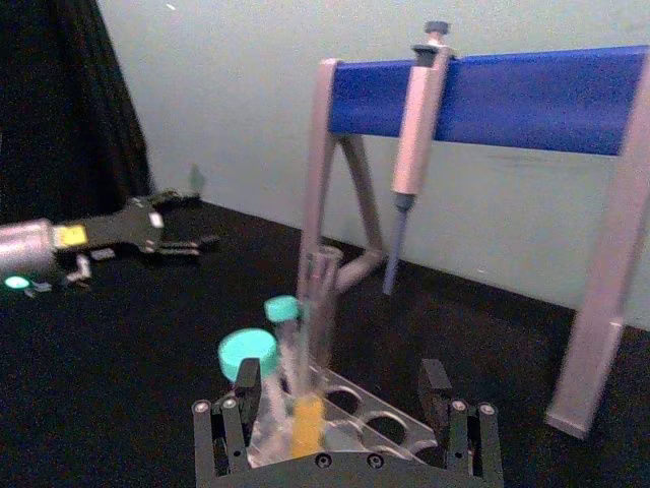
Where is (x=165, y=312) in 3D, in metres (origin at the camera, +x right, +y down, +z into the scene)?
(-0.198, 0.086, 0.503)

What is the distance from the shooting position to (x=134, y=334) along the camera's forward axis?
1.529 feet

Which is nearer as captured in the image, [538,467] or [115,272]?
[538,467]

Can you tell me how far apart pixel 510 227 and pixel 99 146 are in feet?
2.93

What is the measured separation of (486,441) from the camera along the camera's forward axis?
0.12 meters

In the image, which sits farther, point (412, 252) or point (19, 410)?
point (412, 252)

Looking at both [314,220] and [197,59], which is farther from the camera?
[197,59]

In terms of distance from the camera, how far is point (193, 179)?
0.89 m

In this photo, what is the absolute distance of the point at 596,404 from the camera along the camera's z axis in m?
0.33

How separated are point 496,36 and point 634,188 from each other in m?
0.22

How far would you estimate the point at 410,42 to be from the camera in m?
0.46

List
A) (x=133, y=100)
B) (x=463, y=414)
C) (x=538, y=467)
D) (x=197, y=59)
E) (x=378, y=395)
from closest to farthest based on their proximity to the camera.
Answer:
(x=463, y=414), (x=538, y=467), (x=378, y=395), (x=197, y=59), (x=133, y=100)

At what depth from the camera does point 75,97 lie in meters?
0.88

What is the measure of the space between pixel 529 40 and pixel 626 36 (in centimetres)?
7.5

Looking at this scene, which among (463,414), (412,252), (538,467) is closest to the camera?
(463,414)

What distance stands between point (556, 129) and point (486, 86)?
0.06 metres

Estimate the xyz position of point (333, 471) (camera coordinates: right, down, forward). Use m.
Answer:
(0.003, 0.056, 0.099)

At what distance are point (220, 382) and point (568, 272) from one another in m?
0.39

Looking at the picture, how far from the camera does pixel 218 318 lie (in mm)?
483

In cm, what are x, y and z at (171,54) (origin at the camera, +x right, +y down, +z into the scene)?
(-29.0, -36.3, 76.0)

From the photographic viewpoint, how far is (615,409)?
0.32m

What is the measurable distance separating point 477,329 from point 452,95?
244 millimetres

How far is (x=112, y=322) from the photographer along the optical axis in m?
0.49
